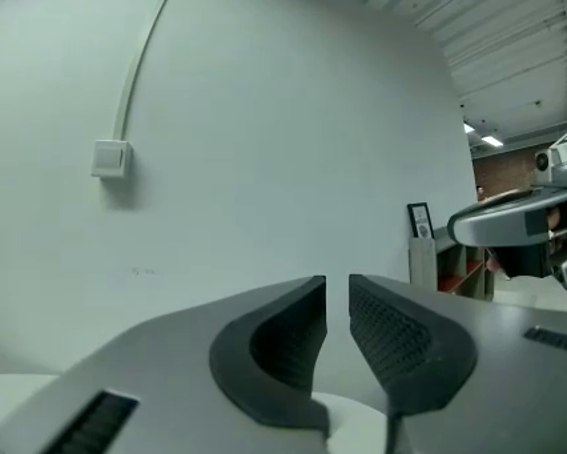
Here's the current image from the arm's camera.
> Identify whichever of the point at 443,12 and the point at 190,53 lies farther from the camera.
Between the point at 443,12 and the point at 190,53, the more distant from the lens is the point at 443,12.
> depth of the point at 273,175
The camera is separated from the point at 273,175 by 58.3 cm.
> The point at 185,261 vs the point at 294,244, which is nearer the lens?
Of the point at 294,244 and the point at 185,261, the one nearer the lens is the point at 185,261.
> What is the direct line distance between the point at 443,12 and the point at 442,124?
The 3D distance between the point at 443,12 and the point at 442,124 comes to 101.6 cm.
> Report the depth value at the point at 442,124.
The image puts the point at 442,124 at a depth of 90.4 cm.
